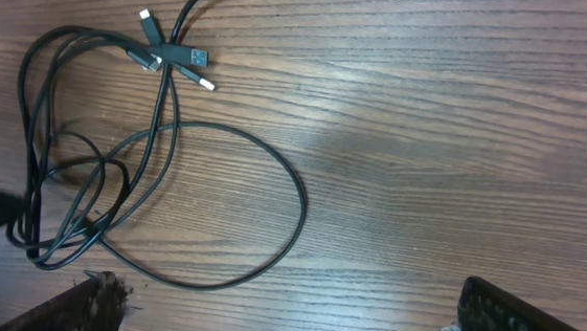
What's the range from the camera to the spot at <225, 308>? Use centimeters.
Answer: ~33.0 centimeters
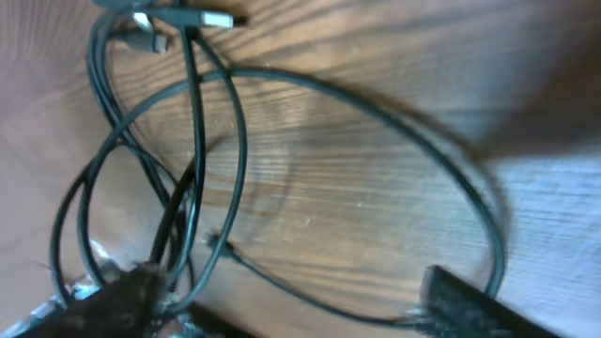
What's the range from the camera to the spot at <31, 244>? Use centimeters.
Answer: ~70.7 centimeters
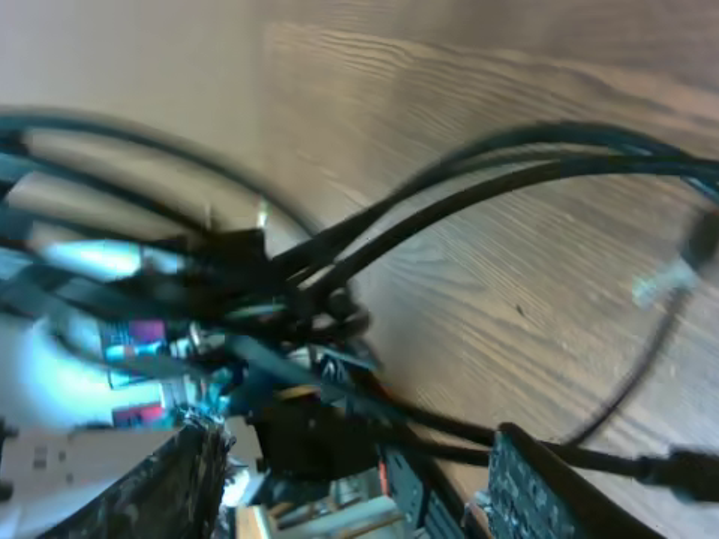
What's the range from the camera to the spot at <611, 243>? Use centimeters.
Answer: ~26.0 centimeters
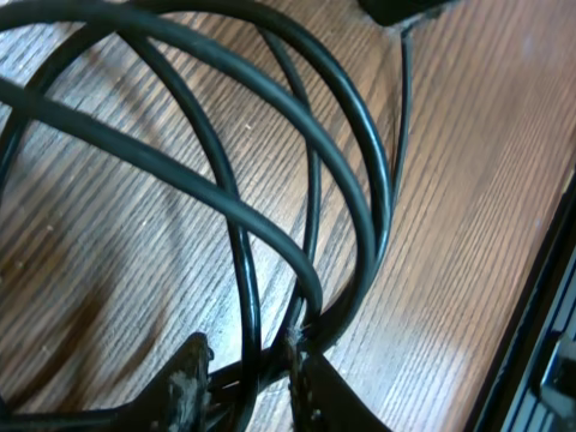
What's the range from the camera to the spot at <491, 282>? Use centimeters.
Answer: ~26.3 centimeters
